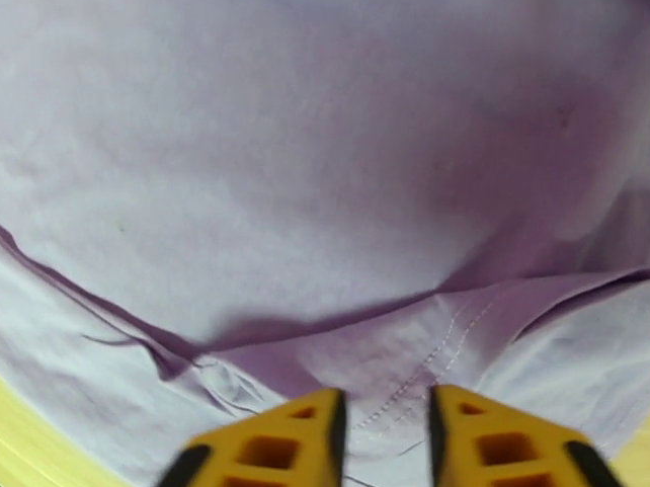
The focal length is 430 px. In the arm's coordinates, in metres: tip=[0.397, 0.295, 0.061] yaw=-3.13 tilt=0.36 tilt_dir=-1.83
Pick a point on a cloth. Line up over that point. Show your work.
Cloth: at (378, 138)
Spot straight below the gripper: (372, 320)
Gap right in the picture ~ 0.003 m
Gap up in the picture ~ 0.060 m
Picture right, in the arm's axes = (cos(yaw), sin(yaw)) = (cos(-3.13), sin(-3.13)) = (-1.000, -0.012)
Picture up, in the arm's axes = (-sin(yaw), cos(yaw)) = (0.012, -1.000)
Move = gap right * picture right + gap up * picture up = 0.003 * (-1.000, -0.012) + 0.060 * (0.012, -1.000) = (-0.002, -0.060) m
New position = tip + move = (0.397, 0.295) + (-0.002, -0.060) = (0.395, 0.235) m
Length of the move = sqrt((-0.002)**2 + (-0.060)**2) = 0.060 m
Lined up already (within 0.02 m)? 0.060 >= 0.02, so no
